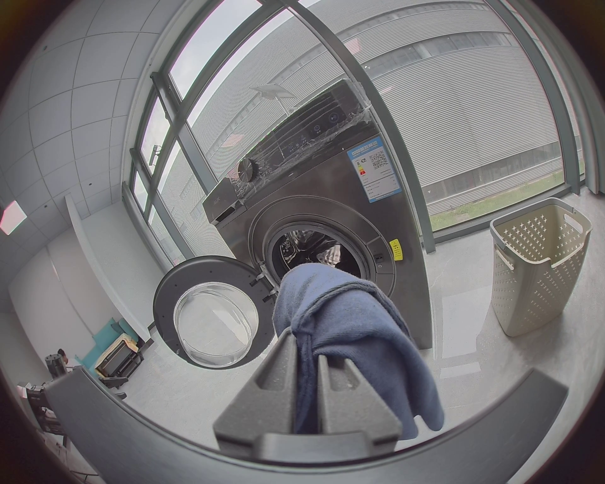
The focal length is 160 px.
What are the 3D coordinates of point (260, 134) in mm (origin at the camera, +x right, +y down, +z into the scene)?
(-318, -810, 1076)

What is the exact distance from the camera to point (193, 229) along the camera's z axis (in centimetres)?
203.5

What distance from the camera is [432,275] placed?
0.726m

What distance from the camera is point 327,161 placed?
29.8 cm

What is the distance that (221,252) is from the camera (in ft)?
6.563

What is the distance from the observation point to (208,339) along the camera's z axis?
1.516 feet

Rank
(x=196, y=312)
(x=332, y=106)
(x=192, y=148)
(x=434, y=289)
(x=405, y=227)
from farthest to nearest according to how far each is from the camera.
1. (x=192, y=148)
2. (x=434, y=289)
3. (x=196, y=312)
4. (x=405, y=227)
5. (x=332, y=106)

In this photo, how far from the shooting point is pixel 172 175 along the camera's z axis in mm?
1677

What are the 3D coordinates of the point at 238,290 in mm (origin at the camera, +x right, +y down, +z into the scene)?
(-216, 163, 516)

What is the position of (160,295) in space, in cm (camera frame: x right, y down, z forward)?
(-46.0, 17.3, 41.1)

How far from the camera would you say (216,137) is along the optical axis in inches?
48.26

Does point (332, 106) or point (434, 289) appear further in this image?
point (434, 289)

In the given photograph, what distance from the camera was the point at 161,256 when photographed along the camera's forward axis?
280.7 centimetres

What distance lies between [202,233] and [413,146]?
238.9cm

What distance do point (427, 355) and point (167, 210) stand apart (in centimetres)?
328.7

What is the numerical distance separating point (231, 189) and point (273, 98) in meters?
0.976

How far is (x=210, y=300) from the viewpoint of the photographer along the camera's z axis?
453mm

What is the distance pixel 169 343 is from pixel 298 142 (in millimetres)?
740

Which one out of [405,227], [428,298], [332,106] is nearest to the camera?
[332,106]

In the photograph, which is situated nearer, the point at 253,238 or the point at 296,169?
the point at 296,169

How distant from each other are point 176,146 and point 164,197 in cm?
101.5

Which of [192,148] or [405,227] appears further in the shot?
[192,148]

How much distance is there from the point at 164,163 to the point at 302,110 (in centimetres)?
237.1
